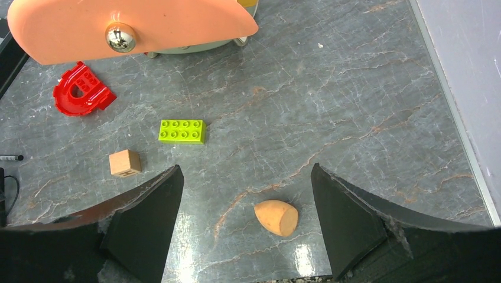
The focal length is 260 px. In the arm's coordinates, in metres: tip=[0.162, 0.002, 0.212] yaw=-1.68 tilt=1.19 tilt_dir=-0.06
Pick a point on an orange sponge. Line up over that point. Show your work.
Orange sponge: pixel (277, 218)
Where the gripper would land: (268, 198)
Gap right in the picture ≈ 0.012 m
Gap up in the picture ≈ -0.026 m
Picture right, in the arm's axes = (cos(yaw), sin(yaw)) = (cos(-1.68), sin(-1.68)) = (-0.109, -0.994)
Picture up, in the arm's axes = (-sin(yaw), cos(yaw)) = (0.994, -0.109)
Move = gap right · picture right + gap up · picture up = 0.012 · (-0.109, -0.994) + (-0.026) · (0.994, -0.109) = (-0.027, -0.009) m
Goal = tip + move = (0.162, 0.002) + (-0.027, -0.009) = (0.135, -0.007) m
Length of the move = √((-0.027)² + (-0.009)²) = 0.028 m
Lined up before the move (within 0.02 m)? 0.028 ≥ 0.02, so no
